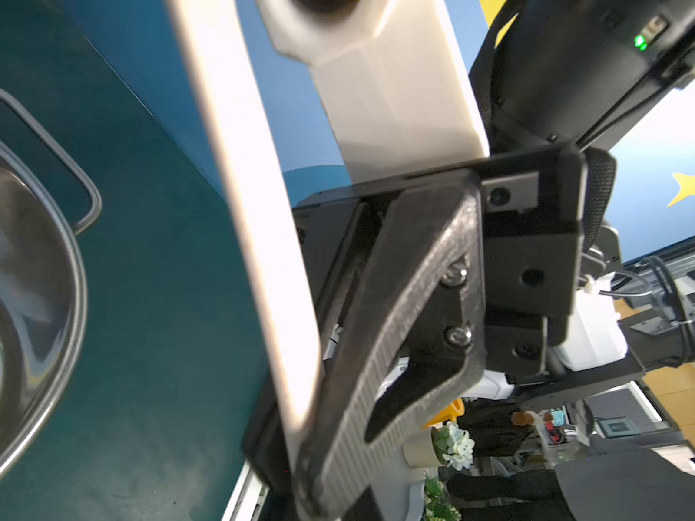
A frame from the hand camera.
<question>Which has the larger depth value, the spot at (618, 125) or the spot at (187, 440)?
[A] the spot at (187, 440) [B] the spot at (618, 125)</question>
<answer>[A]</answer>
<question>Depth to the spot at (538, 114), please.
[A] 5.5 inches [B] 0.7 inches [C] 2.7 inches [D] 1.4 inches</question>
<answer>[A]</answer>
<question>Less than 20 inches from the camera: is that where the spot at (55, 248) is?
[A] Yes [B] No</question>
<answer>[A]</answer>
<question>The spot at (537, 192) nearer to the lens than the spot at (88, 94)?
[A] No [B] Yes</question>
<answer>[B]</answer>
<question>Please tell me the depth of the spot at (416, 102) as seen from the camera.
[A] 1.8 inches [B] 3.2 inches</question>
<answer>[B]</answer>
